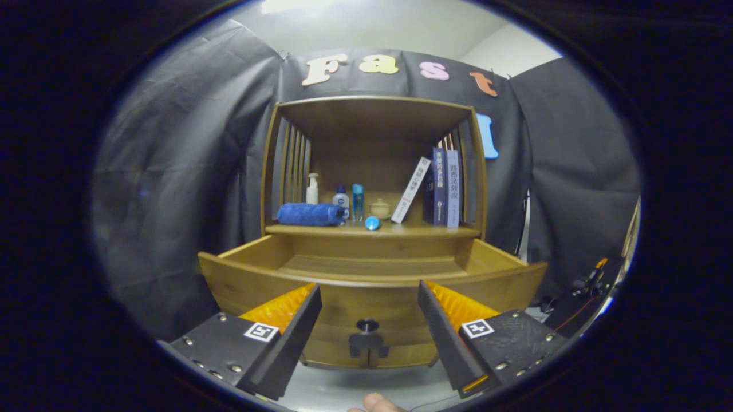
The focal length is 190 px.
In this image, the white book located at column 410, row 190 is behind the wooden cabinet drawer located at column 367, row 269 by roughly 0.120 meters.
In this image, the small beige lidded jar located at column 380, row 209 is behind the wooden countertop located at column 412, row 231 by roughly 0.207 meters.
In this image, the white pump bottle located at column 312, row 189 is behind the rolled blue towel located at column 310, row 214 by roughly 0.188 meters.
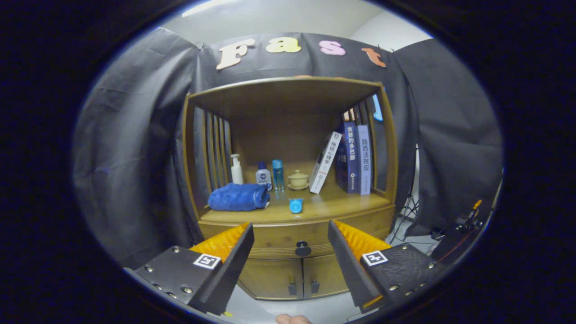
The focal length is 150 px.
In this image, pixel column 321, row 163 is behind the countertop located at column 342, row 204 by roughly 0.113 meters.
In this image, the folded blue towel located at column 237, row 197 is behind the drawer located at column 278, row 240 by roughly 0.056 meters.
